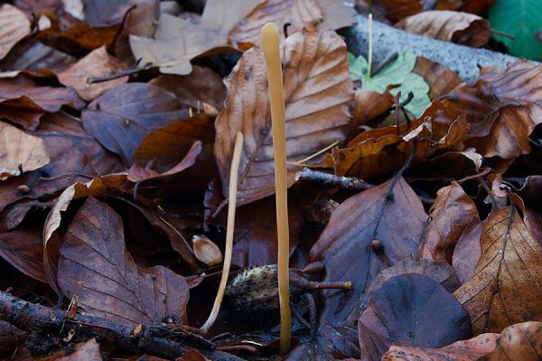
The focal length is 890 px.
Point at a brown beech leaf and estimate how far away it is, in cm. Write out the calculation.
Pixel: (303, 109)
Edges: (223, 189), (339, 37)
Size in pixels = sqrt((339 - 223)**2 + (189 - 37)**2) = 191 px
True size ~ 7.2 cm
Depth = focal length * true size / size in pixels = 890 * 7.2 / 191 = 33.5 cm
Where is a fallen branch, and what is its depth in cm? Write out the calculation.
Pixel: (422, 48)
Edges: (348, 33), (514, 60)
Size in pixels = sqrt((514 - 348)**2 + (60 - 33)**2) = 168 px
True size ~ 7.3 cm
Depth = focal length * true size / size in pixels = 890 * 7.3 / 168 = 38.7 cm
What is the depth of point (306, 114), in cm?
33.6
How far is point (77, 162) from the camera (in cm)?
33.9
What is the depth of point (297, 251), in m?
0.31
